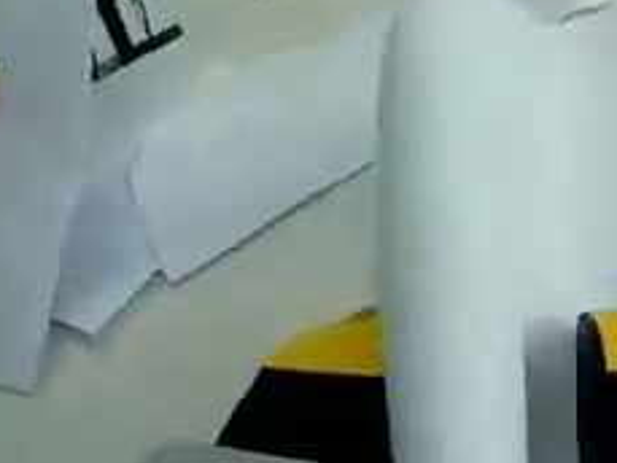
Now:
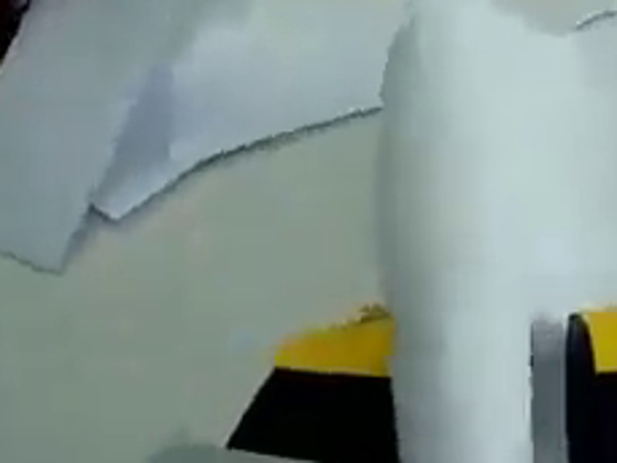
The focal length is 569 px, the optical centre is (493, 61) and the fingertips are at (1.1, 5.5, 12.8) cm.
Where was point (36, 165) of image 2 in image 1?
out of view
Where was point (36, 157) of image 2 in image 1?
out of view
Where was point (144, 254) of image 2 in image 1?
[119, 362]
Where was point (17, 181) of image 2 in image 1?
out of view
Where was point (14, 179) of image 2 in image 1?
out of view
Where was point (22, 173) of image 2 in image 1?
out of view
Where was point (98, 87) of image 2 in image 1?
[41, 201]
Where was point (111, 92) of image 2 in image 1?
[54, 204]
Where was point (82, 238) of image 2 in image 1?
[52, 355]
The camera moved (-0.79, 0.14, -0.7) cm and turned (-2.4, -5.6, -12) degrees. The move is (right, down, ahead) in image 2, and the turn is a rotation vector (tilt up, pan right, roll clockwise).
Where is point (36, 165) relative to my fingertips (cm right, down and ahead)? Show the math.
Match in image 1: out of view, so can't triangulate
Estimated depth ≈ 19.6 cm
Right of the camera ≈ -21.1 cm
Down from the camera ≈ 4.8 cm
From the fingertips = (right, down, depth) - fingertips = (-21.1, 4.8, 19.6) - (1.1, 5.5, 12.8) = (-22.2, -0.7, 6.8) cm
Between the fingers? no
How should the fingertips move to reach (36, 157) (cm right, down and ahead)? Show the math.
Match in image 1: out of view, so can't triangulate
Estimated depth ≈ 19.9 cm
Right of the camera ≈ -21.3 cm
Down from the camera ≈ 4.5 cm
From the fingertips = (right, down, depth) - fingertips = (-21.3, 4.5, 19.9) - (1.1, 5.5, 12.8) = (-22.4, -1.0, 7.1) cm
Between the fingers? no
